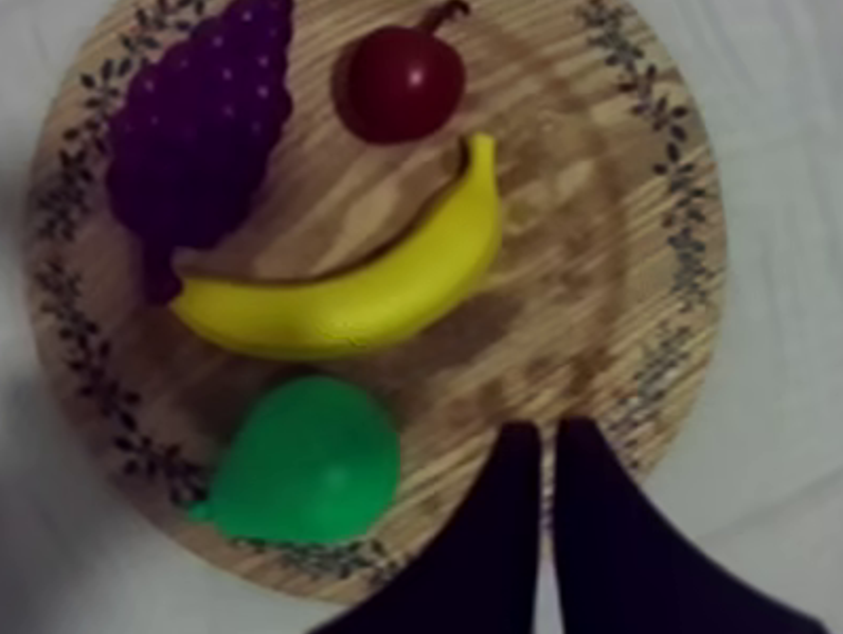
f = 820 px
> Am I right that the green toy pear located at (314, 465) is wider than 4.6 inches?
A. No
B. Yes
A
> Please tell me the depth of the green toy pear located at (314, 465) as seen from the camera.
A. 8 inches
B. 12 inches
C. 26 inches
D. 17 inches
B
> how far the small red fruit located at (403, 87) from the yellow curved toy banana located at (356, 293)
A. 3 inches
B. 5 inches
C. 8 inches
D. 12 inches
A
